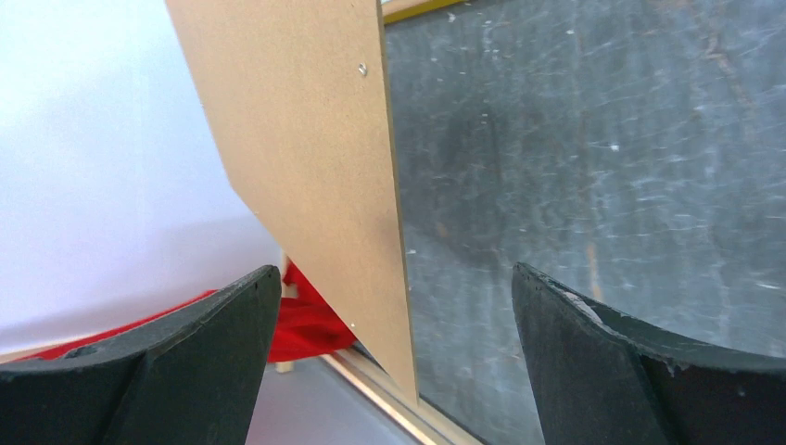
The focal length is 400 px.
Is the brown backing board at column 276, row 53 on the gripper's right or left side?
left

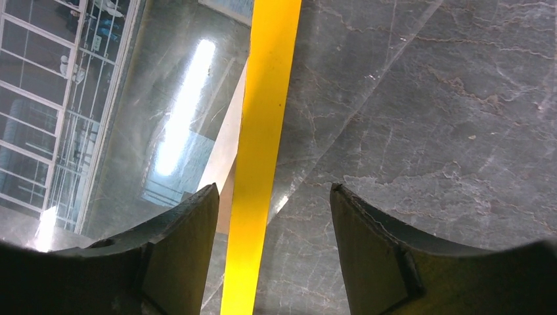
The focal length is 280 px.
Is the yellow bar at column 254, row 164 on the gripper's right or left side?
left

